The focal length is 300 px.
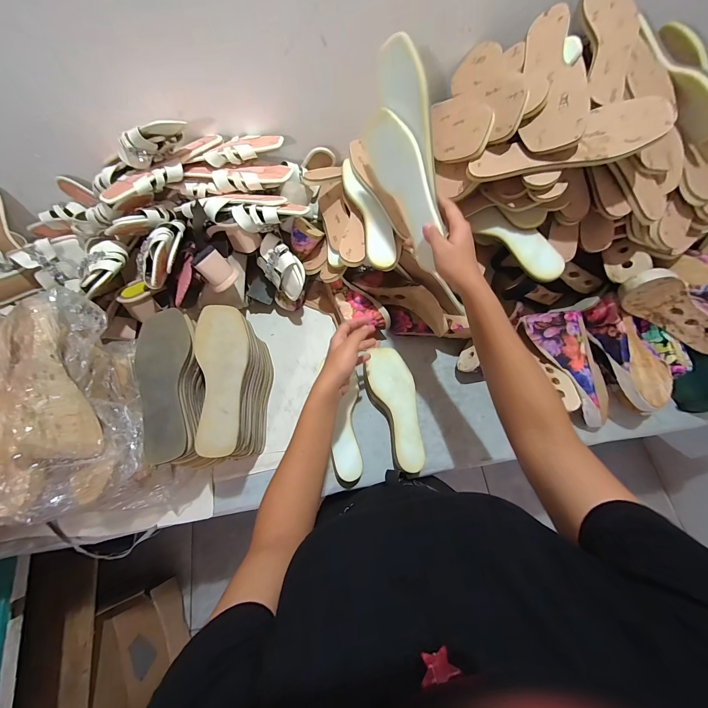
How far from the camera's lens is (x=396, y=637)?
38.6 centimetres

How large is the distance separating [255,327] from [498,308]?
50.5 centimetres

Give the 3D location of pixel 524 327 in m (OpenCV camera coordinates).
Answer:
(0.351, -0.054, 0.623)

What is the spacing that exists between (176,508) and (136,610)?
1043 mm

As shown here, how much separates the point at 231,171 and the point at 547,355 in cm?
70.7

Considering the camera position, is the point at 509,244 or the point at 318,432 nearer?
the point at 318,432

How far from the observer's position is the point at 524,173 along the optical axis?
0.44 metres

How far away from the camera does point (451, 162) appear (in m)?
0.50

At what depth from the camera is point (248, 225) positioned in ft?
1.77

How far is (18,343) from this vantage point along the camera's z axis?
385 millimetres

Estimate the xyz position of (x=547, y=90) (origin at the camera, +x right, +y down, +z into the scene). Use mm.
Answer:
(262, -357, 410)

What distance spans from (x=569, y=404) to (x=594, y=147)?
394 mm

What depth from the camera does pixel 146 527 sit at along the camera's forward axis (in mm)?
562

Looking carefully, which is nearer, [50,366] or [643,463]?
[50,366]

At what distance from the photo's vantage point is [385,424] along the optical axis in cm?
61.1

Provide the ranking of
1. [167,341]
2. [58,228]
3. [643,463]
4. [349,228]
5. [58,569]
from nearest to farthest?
[167,341] < [349,228] < [58,228] < [58,569] < [643,463]

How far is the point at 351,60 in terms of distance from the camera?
53.3 cm

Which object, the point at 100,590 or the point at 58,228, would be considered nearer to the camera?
the point at 58,228

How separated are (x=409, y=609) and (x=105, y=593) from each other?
121.8 centimetres

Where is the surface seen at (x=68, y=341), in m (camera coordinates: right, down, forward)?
(-0.391, -0.018, 0.415)

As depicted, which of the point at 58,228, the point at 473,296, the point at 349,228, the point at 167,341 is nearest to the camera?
the point at 473,296

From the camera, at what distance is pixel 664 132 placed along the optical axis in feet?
1.28

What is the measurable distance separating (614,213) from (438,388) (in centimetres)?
40.8
